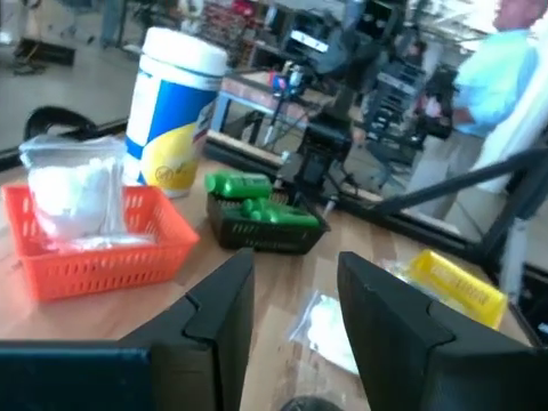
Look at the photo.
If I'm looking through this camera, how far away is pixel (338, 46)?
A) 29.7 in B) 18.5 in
B
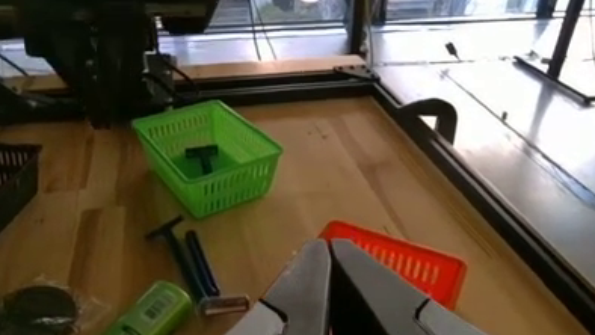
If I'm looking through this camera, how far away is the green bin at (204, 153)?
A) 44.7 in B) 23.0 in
B
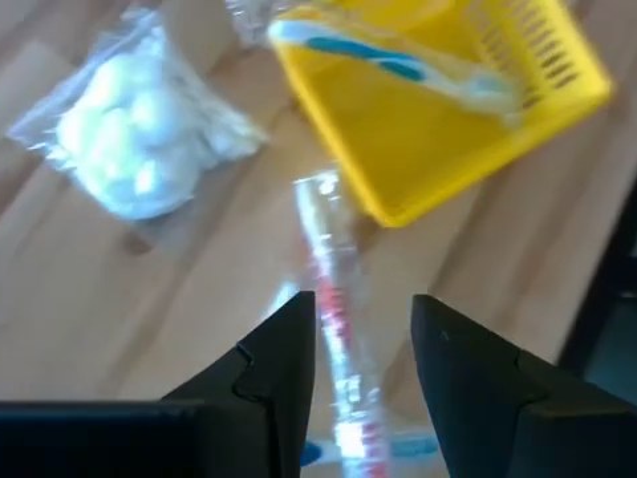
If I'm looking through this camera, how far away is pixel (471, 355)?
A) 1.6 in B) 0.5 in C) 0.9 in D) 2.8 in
D
